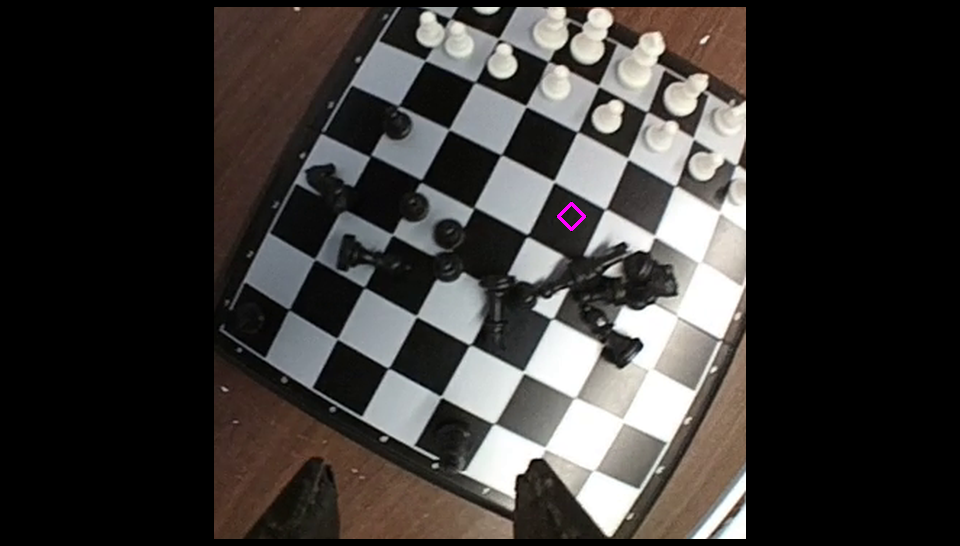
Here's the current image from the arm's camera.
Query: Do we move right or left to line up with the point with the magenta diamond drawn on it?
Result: right
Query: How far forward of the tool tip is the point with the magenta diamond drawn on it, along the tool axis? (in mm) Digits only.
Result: 168
